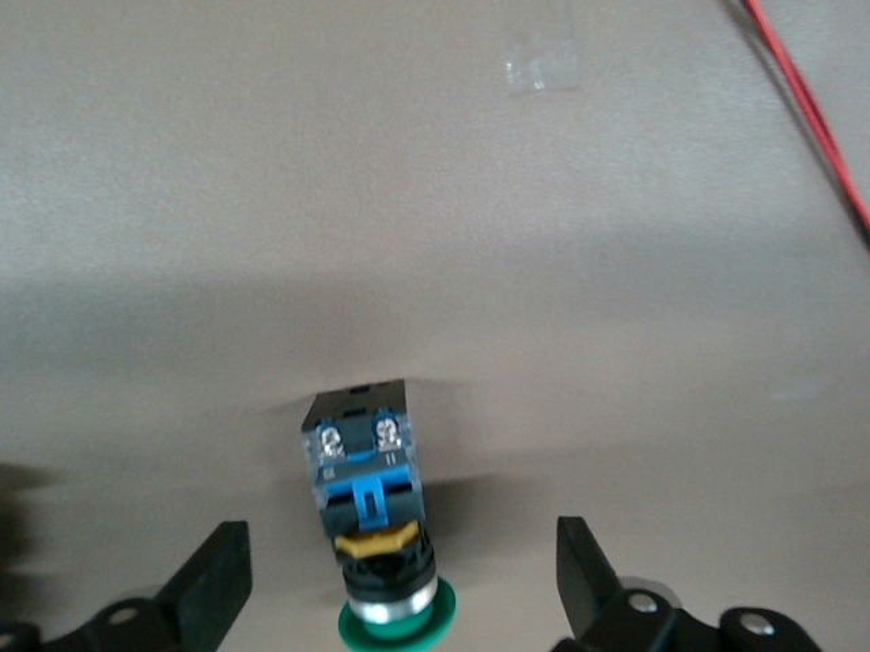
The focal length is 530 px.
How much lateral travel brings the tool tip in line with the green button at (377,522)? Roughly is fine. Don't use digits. eight millimetres left
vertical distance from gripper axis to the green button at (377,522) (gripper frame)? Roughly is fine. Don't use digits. eight millimetres up
